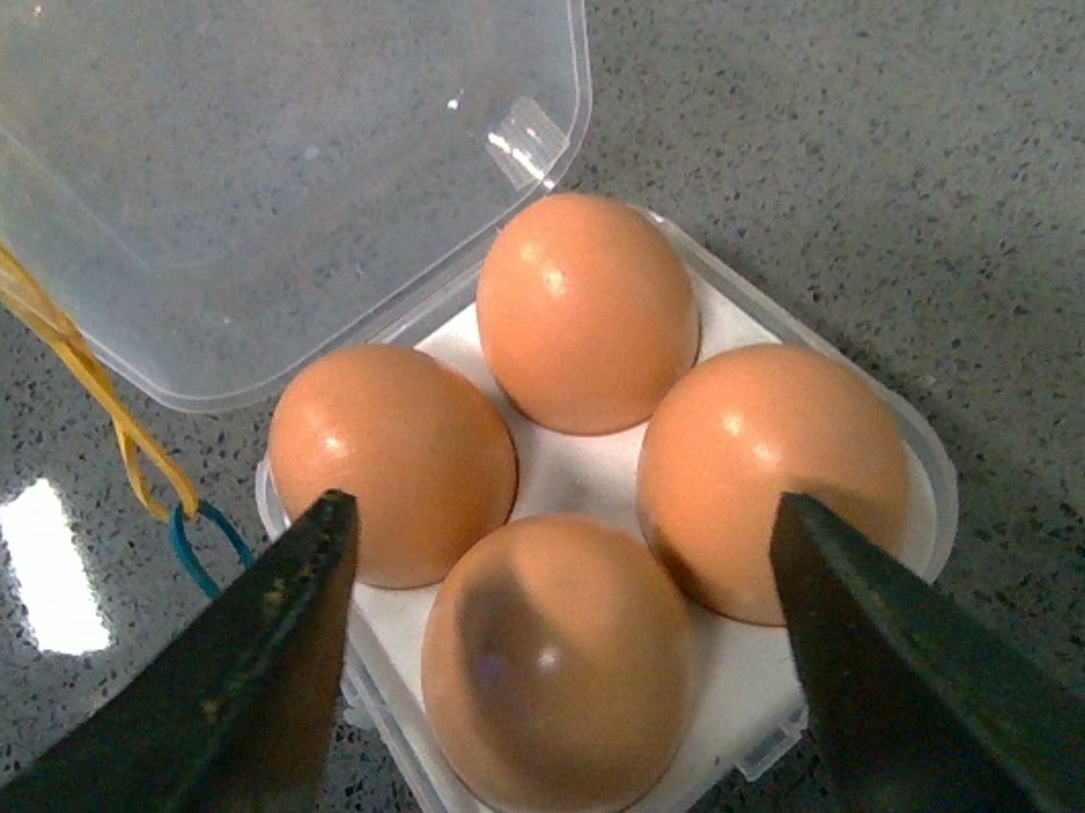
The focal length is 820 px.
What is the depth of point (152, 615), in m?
0.19
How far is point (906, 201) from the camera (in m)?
0.20
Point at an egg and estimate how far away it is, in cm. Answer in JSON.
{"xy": [548, 671], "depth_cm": 10.7}
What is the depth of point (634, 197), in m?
0.23
